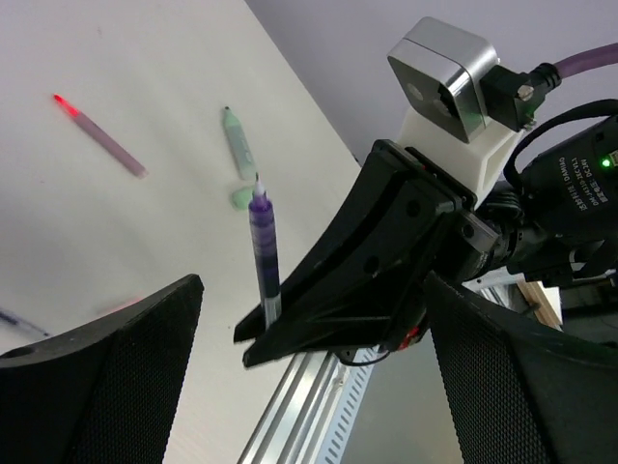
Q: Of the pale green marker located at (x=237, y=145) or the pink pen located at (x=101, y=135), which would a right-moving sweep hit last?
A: the pale green marker
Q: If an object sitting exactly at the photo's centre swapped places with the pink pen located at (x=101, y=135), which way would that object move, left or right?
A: left
